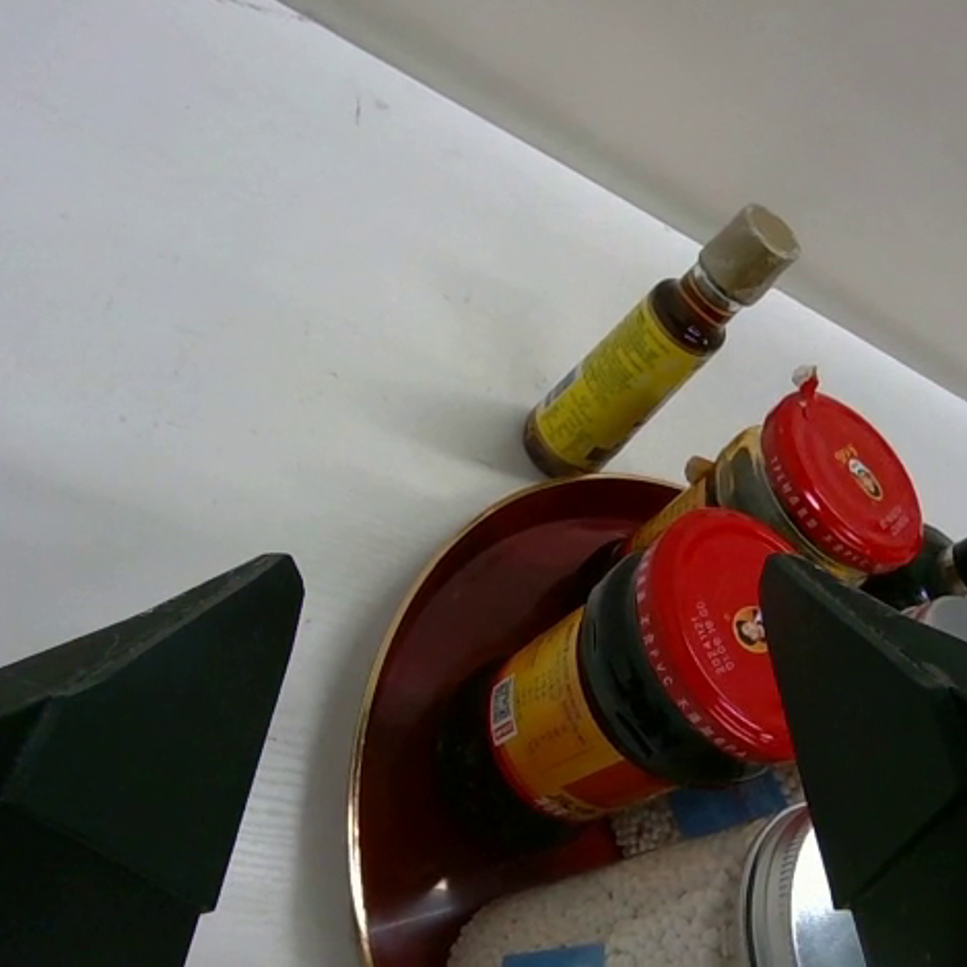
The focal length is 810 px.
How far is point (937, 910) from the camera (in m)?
0.081
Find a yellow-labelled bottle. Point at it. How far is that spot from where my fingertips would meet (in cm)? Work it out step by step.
Where the fingertips would meet: pixel (526, 573), depth: about 14.9 cm
Yellow-labelled bottle: pixel (629, 370), depth: about 33.1 cm
Ahead = object depth - fingertip depth = 33.1 - 14.9 = 18.2 cm
Right of the fingertips: about 3.7 cm
Down from the fingertips: about -6.3 cm
Distance = sqrt(ahead^2 + right^2 + down^2) = sqrt(18.2^2 + 3.7^2 + (-6.3)^2) = 19.6 cm
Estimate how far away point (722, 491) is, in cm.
26.7
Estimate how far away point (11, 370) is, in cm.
27.4
